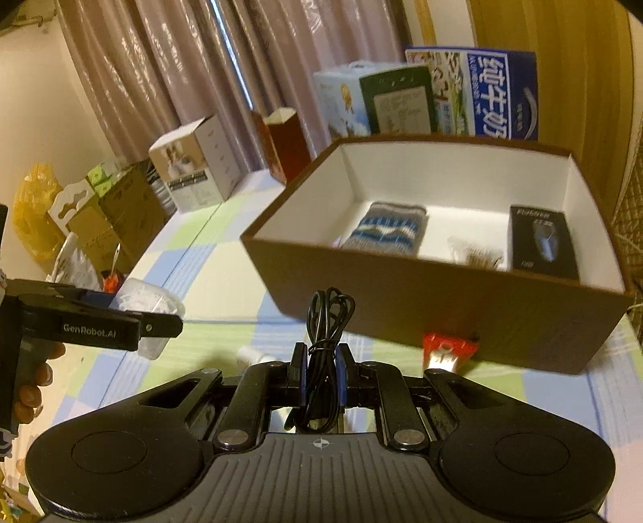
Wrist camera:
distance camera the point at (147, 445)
~1.9 inches
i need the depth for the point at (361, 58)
~43.4 inches
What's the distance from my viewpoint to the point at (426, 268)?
~7.8 inches
